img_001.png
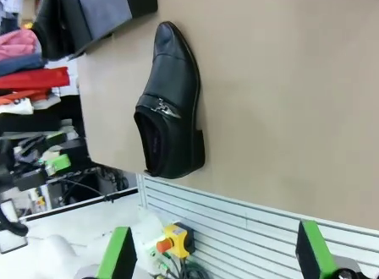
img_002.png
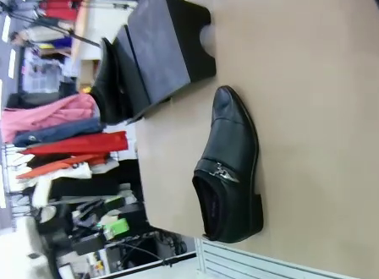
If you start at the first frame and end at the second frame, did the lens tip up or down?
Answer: up
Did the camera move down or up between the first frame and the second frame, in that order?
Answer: up
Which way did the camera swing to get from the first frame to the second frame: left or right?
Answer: left
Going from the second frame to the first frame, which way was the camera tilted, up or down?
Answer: down
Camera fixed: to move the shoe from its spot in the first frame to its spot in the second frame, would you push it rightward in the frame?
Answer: yes
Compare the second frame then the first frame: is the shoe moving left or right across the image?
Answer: left
